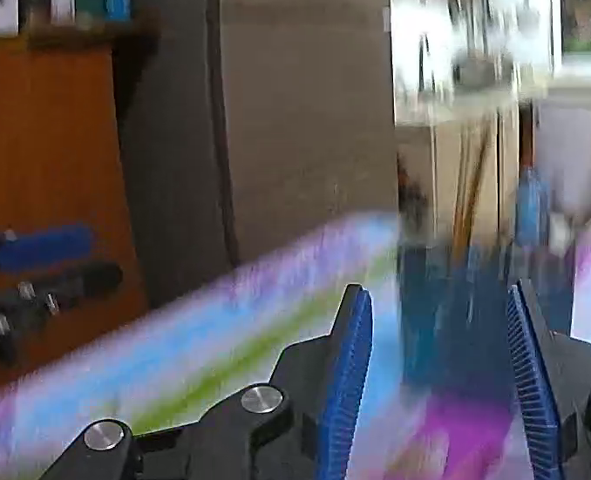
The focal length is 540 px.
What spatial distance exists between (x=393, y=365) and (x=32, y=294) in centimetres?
37.2

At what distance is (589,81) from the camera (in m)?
2.780

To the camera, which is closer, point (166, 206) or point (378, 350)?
point (378, 350)

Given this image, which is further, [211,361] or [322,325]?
[322,325]

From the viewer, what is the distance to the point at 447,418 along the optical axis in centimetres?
41.8

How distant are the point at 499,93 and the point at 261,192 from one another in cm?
202.4

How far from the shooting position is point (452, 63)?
3039 mm

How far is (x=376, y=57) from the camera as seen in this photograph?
4.097 ft

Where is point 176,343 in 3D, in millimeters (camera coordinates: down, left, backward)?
(118, 138, -596)

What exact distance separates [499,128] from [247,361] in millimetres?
2099

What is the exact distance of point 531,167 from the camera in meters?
2.850

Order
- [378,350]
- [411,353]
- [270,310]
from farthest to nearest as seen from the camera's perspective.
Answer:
[270,310], [378,350], [411,353]

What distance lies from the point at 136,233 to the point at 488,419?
105.9 centimetres

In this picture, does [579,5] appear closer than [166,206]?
No

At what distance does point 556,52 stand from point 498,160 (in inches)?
53.73

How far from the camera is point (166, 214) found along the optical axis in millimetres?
1182

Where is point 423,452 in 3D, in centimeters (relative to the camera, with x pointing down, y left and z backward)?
(16.6, -8.9, -38.4)

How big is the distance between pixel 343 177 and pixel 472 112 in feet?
3.368

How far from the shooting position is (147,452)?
8.4 cm

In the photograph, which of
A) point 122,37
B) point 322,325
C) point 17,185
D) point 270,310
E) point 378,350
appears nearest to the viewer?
point 378,350

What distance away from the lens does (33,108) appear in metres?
0.907

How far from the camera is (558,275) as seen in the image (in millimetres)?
348

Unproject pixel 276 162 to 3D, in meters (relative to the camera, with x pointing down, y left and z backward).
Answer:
(-0.152, 0.039, -1.065)
